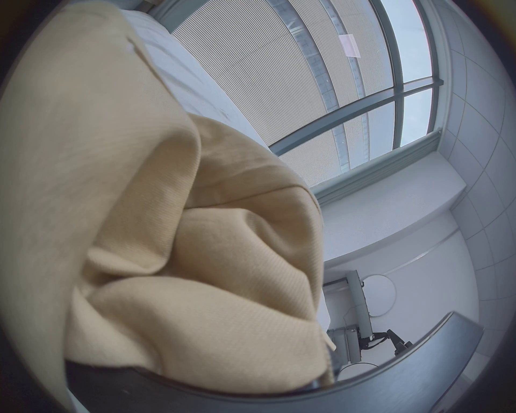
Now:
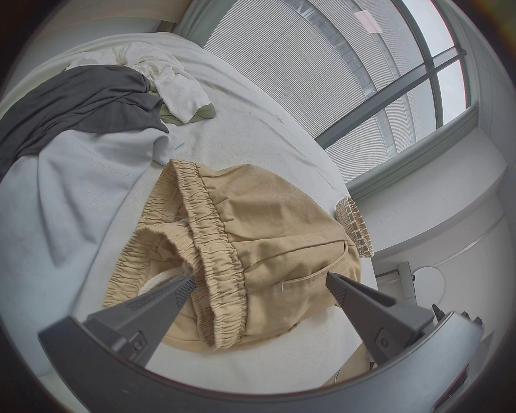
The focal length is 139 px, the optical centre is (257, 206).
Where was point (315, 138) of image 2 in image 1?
[269, 145]
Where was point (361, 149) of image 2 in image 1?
[315, 161]
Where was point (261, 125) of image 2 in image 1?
[190, 112]
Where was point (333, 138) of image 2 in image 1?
[287, 147]
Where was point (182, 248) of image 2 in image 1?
out of view
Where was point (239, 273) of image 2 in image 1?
out of view
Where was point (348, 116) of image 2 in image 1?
[306, 127]
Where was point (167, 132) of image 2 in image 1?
out of view
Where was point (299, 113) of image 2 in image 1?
[256, 117]
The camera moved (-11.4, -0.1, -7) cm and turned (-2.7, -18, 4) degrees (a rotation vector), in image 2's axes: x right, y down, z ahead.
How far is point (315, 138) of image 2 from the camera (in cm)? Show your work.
Match in image 1: (269, 145)
Lens distortion: too large to triangulate
Depth by eye ≈ 130.8 cm
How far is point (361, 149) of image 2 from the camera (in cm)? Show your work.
Match in image 1: (315, 161)
Lens distortion: too large to triangulate
Depth by eye ≈ 122.3 cm
